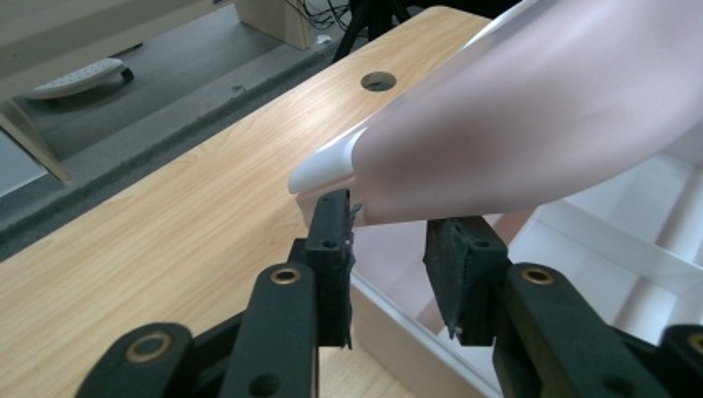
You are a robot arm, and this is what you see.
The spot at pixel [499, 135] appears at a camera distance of 7 centimetres.
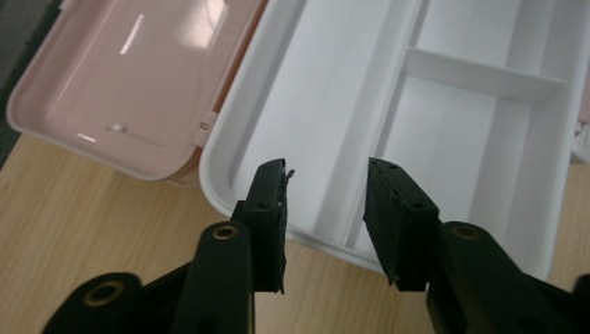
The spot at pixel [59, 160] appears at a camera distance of 31 centimetres.
